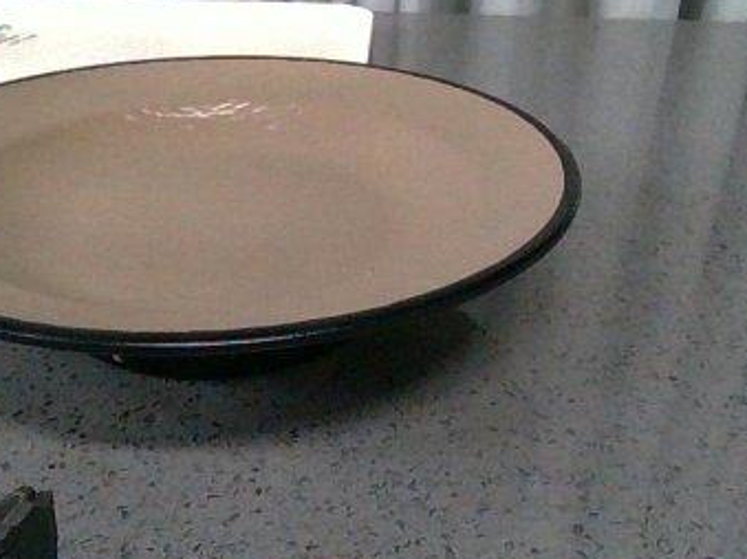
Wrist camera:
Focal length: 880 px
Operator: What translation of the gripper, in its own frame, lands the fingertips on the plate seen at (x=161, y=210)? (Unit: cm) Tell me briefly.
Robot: Shift 6.5 cm left, 5.2 cm down and 21.0 cm forward.
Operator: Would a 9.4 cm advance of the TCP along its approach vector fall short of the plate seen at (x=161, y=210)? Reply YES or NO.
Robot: YES.
